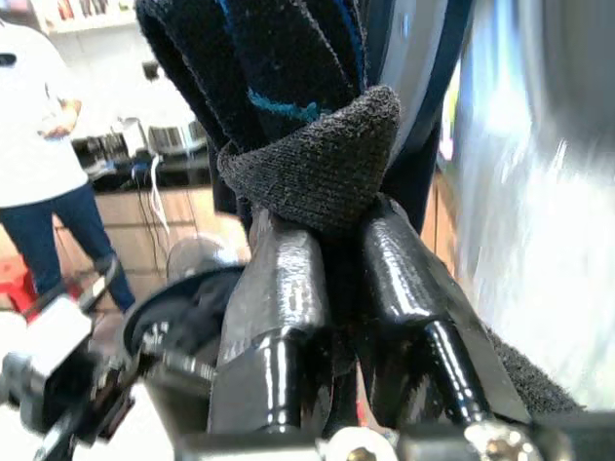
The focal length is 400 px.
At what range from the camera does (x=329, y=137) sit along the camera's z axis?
0.062 meters

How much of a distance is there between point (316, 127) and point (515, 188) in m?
0.234

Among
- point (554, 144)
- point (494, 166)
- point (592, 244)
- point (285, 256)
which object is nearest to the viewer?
point (285, 256)

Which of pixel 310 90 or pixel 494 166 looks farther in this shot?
pixel 494 166

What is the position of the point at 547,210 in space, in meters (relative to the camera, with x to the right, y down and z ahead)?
(0.127, -0.011, 0.205)

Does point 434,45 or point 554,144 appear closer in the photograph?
point 554,144

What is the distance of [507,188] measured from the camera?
0.263 m

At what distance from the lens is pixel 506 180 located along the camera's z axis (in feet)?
0.852

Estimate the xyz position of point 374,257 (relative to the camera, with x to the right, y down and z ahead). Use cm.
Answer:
(1.1, 0.4, 6.2)

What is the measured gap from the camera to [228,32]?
0.067 m

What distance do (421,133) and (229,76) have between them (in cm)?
27.2

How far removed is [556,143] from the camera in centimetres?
21.5

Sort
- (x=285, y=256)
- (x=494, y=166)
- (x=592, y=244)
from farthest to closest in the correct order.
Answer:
(x=494, y=166)
(x=592, y=244)
(x=285, y=256)

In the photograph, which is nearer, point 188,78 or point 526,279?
point 188,78

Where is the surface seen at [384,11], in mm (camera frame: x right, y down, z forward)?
(56, -159, 281)

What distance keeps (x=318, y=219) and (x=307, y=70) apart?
2.6cm

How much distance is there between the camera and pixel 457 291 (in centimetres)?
6.2

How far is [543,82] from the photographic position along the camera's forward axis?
9.17 inches

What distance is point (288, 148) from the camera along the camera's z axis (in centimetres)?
6.4

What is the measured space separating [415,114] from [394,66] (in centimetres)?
4.0

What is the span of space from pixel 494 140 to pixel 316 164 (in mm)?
256

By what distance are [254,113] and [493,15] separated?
25.0 cm

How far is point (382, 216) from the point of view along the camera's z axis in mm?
68
